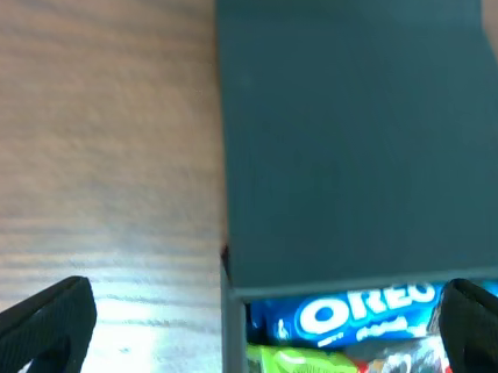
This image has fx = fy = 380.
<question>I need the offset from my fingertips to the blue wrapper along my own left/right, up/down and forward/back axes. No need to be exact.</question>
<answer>Right 38 millimetres, then down 112 millimetres, then forward 91 millimetres</answer>
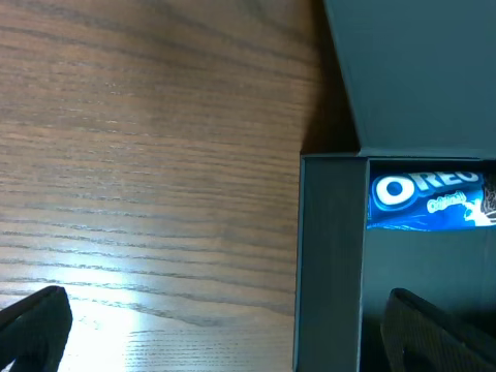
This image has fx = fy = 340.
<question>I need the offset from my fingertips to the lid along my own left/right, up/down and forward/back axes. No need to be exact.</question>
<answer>Right 144 millimetres, then up 51 millimetres, then forward 160 millimetres</answer>
